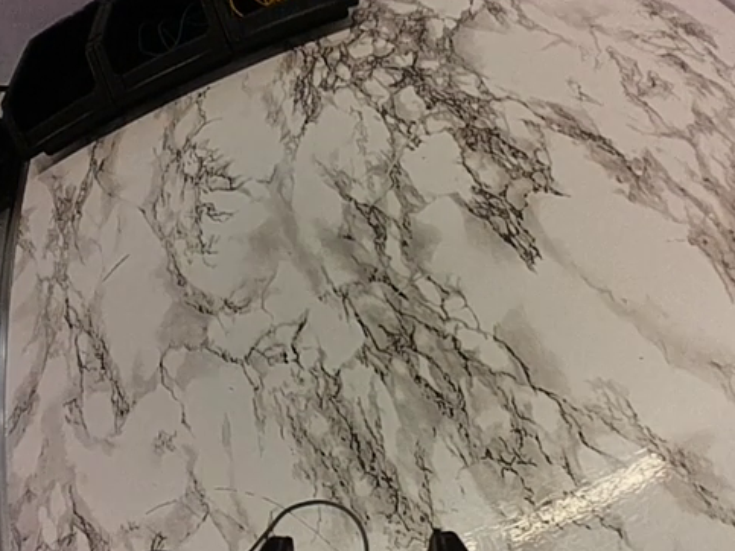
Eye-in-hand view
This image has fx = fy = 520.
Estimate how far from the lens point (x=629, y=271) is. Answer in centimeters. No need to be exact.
27 cm

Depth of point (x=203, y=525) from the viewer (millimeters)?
253 mm

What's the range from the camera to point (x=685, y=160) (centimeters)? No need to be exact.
30 cm

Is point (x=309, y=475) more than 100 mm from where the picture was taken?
Yes

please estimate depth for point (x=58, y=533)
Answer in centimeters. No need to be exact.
27 cm

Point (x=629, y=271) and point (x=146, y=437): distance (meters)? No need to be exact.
0.30 m

